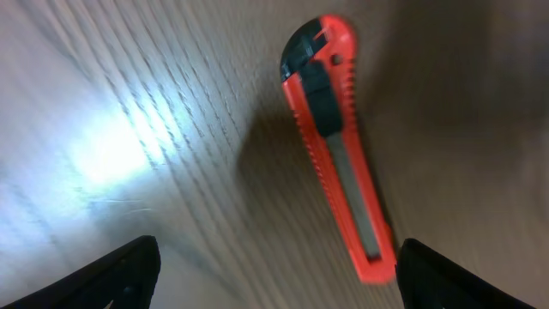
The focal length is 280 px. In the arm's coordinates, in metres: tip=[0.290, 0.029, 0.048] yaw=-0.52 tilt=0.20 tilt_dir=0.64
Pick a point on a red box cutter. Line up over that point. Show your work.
Red box cutter: pixel (317, 63)
Going straight down, the gripper lands at: (266, 187)
Error right in the image: about 0.023 m
Error up in the image: about 0.065 m
Image right, in the arm's axes = (cos(yaw), sin(yaw)) = (cos(-0.52), sin(-0.52)) = (0.868, -0.497)
Image up, in the arm's axes = (-sin(yaw), cos(yaw)) = (0.497, 0.868)
Move = error right * image right + error up * image up = 0.023 * (0.868, -0.497) + 0.065 * (0.497, 0.868) = (0.052, 0.045) m
New position = tip + move = (0.290, 0.029) + (0.052, 0.045) = (0.342, 0.074) m
Distance to move = sqrt(0.052^2 + 0.045^2) = 0.069 m
Lined up before the move (within 0.02 m)? 0.069 >= 0.02, so no
